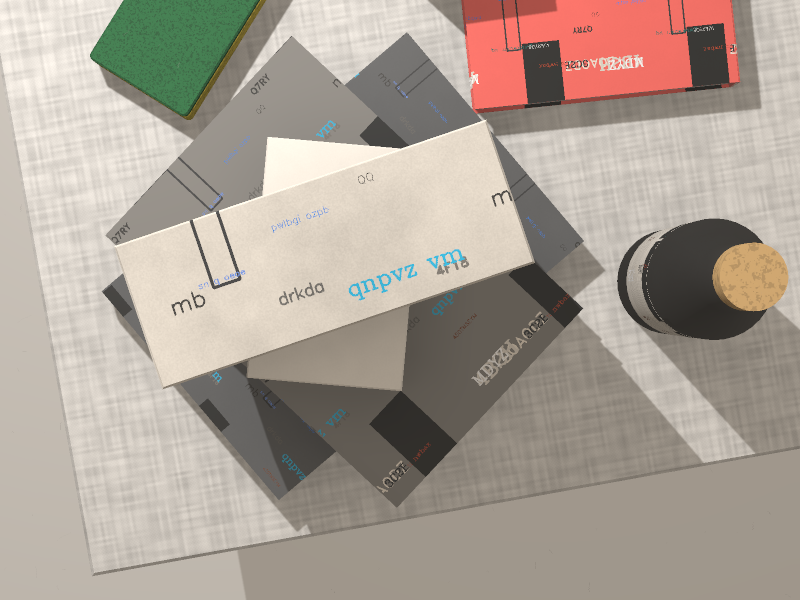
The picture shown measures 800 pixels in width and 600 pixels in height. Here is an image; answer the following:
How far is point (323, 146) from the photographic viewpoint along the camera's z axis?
0.88 meters

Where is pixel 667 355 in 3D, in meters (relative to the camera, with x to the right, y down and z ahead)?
(0.154, 0.032, 0.966)

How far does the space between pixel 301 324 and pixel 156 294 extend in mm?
58

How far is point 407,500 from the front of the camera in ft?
3.17

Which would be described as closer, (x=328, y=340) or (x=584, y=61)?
(x=328, y=340)

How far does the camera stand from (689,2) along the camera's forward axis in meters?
0.94

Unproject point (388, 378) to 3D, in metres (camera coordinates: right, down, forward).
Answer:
(-0.006, 0.041, 0.876)

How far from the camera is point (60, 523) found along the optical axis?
1.57 metres

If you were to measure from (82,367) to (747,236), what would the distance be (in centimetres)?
38.9

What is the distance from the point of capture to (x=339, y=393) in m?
0.92

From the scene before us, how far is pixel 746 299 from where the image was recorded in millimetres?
735

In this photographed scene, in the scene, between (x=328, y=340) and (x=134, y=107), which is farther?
(x=134, y=107)

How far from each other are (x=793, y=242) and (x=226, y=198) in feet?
1.07

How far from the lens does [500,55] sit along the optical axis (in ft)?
3.09

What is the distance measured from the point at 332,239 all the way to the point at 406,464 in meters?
0.29

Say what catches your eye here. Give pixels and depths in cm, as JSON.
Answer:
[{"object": "bottle", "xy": [701, 279], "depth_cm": 77.7}]

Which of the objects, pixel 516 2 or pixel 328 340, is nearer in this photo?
pixel 328 340

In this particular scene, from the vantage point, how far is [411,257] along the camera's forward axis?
660 mm
